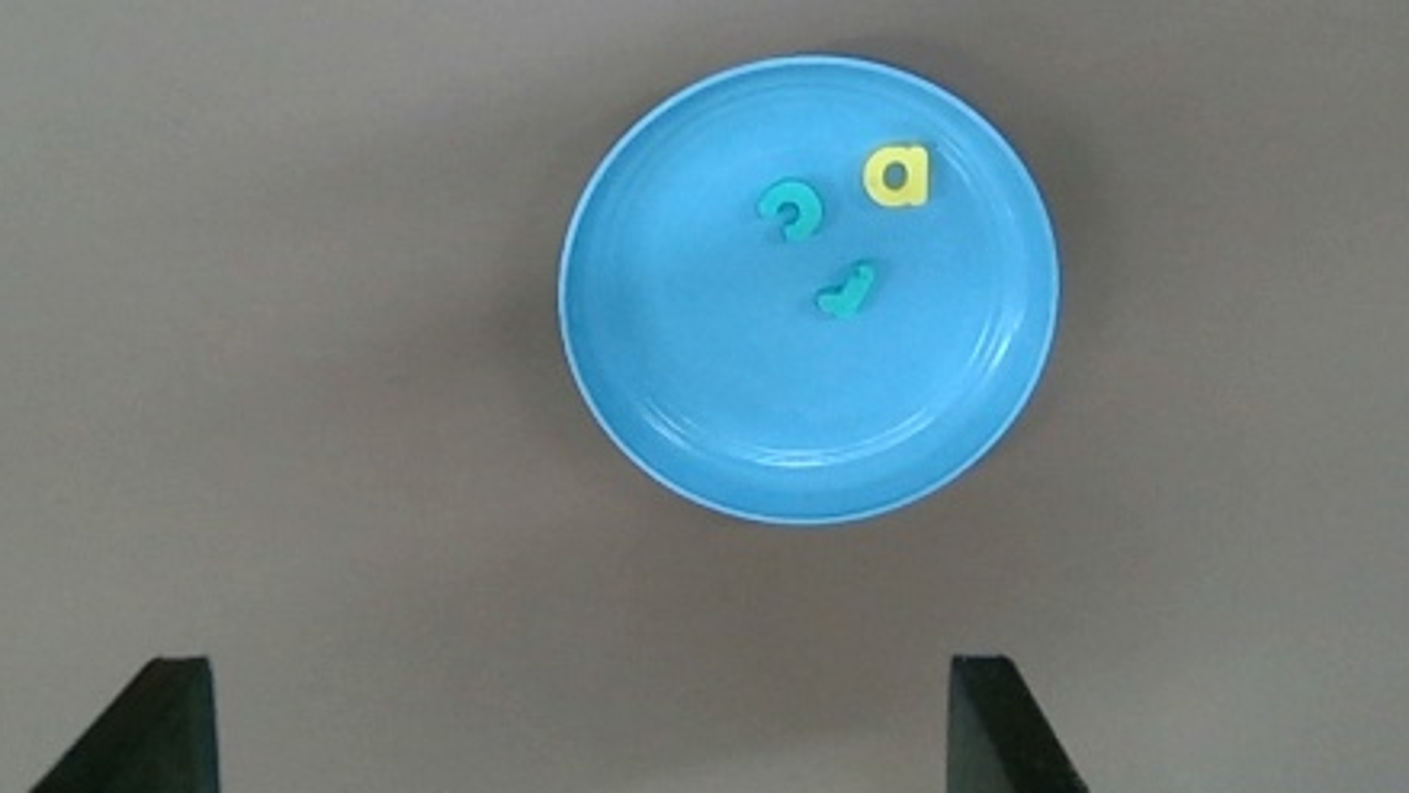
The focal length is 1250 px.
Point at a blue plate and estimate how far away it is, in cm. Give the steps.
Pixel: (816, 280)
Opposite edges: (560, 290), (1057, 290)
Span in pixels = 1057 - 560 = 497 px
Real span ≈ 19.6 cm
Depth = focal length × real span / span in pixels = 1250 × 19.6 / 497 = 49.3 cm
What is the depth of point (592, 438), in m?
0.535
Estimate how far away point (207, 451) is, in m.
0.540
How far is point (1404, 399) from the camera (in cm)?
52.3
